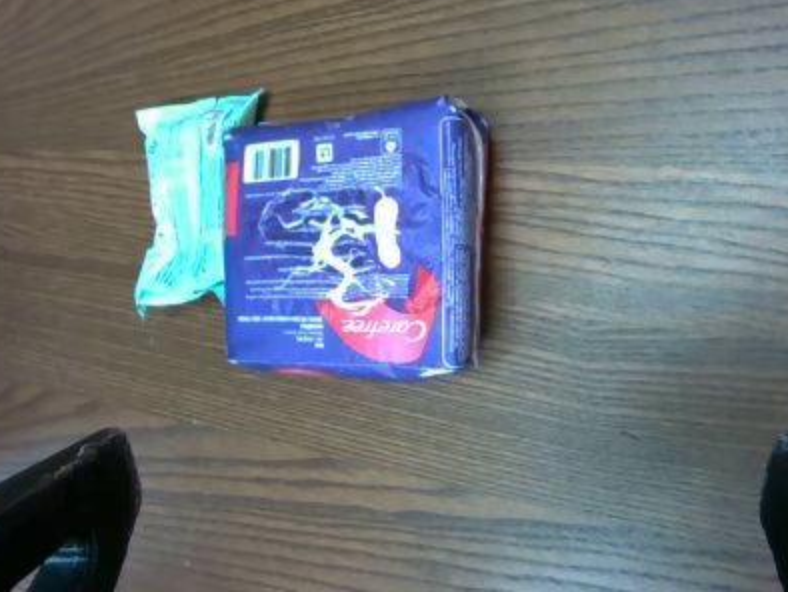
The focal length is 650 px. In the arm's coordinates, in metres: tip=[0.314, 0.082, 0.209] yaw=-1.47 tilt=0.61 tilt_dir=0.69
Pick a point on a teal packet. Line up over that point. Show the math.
Teal packet: pixel (183, 129)
Spot straight below the gripper: (619, 335)
Error right in the image ~ -0.243 m
Error up in the image ~ 0.109 m
Image right, in the arm's axes = (cos(yaw), sin(yaw)) = (cos(-1.47), sin(-1.47)) = (0.101, -0.995)
Image up, in the arm's axes = (-sin(yaw), cos(yaw)) = (0.995, 0.101)
Move = error right * image right + error up * image up = -0.243 * (0.101, -0.995) + 0.109 * (0.995, 0.101) = (0.084, 0.253) m
Goal = tip + move = (0.314, 0.082) + (0.084, 0.253) = (0.398, 0.335) m
Length of the move = sqrt(0.084**2 + 0.253**2) = 0.267 m
Lined up before moving (within 0.02 m)? 0.267 >= 0.02, so no
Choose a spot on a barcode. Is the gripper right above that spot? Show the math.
Barcode: pixel (273, 159)
Spot straight below the gripper: (619, 335)
Error right in the image ~ -0.156 m
Error up in the image ~ 0.081 m
Image right, in the arm's axes = (cos(yaw), sin(yaw)) = (cos(-1.47), sin(-1.47)) = (0.101, -0.995)
Image up, in the arm's axes = (-sin(yaw), cos(yaw)) = (0.995, 0.101)
Move = error right * image right + error up * image up = -0.156 * (0.101, -0.995) + 0.081 * (0.995, 0.101) = (0.065, 0.163) m
Goal = tip + move = (0.314, 0.082) + (0.065, 0.163) = (0.379, 0.245) m
Length of the move = sqrt(0.065**2 + 0.163**2) = 0.175 m
Lined up (within 0.02 m)? 0.175 >= 0.02, so no
